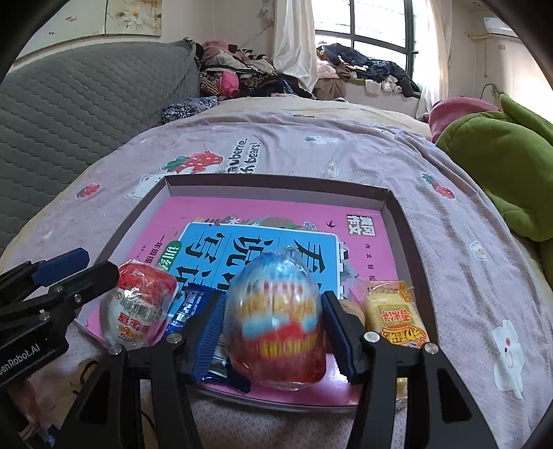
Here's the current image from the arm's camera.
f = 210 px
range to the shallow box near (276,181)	0.248m
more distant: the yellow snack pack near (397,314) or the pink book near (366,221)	The pink book
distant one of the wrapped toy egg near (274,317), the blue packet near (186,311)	The blue packet
